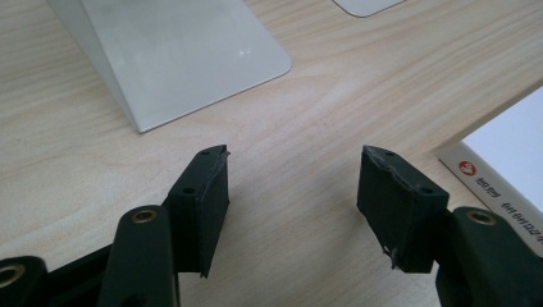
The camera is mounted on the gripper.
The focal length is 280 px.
Operator: How far does the camera sit from pixel <261, 197>?
Robot: approx. 11.2 centimeters
Operator: How far is it from pixel <461, 60> over to pixel <261, 197>?
Robot: approx. 13.7 centimeters
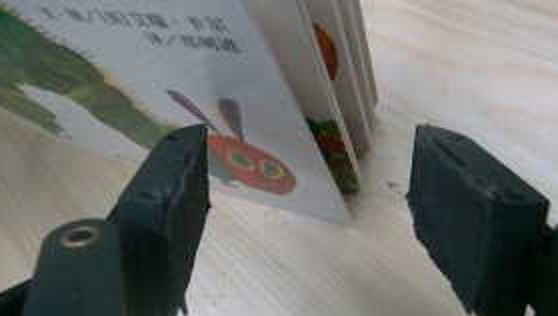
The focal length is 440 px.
Operator: How far does the camera sit from pixel <471, 69>?
Robot: approx. 17.2 centimeters
Operator: How far is it from pixel <363, 231> over to pixel <493, 219>?
Robot: approx. 9.2 centimeters
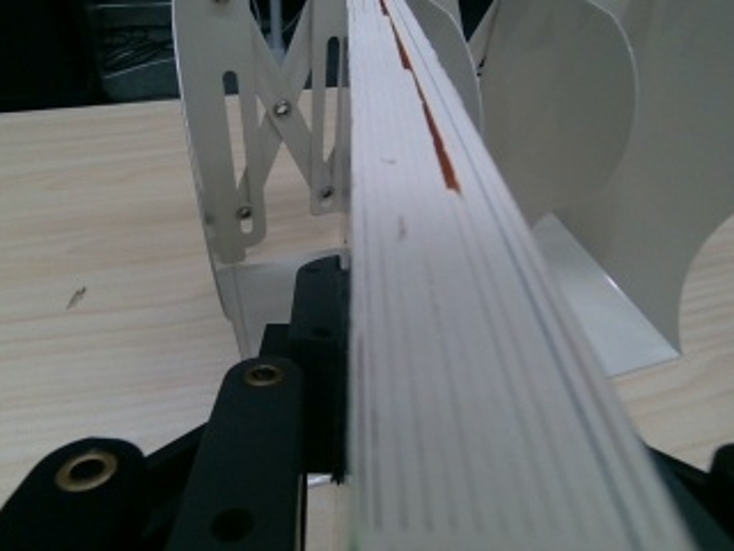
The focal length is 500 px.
Operator: How far does the camera sit from pixel <267, 237>?
Robot: approx. 30.9 centimeters
Operator: How far is it from pixel <615, 65> over to pixel <44, 83>?
Robot: approx. 139.7 centimeters
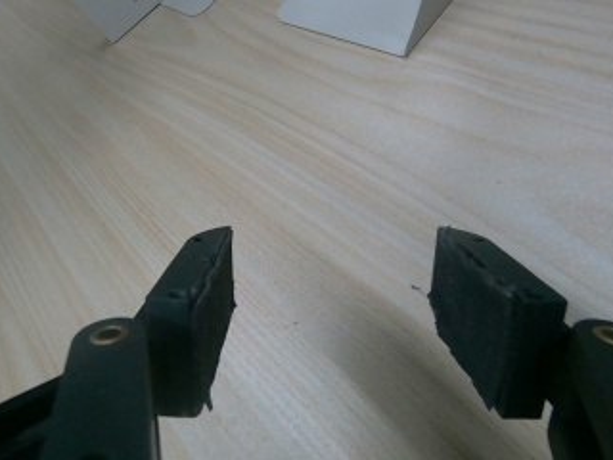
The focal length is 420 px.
Operator: How far does the camera sit from pixel <364, 355>?
Robot: approx. 13.1 centimeters
Operator: How far is it from pixel <372, 324> over to pixel <315, 71>?
Robot: approx. 11.8 centimeters
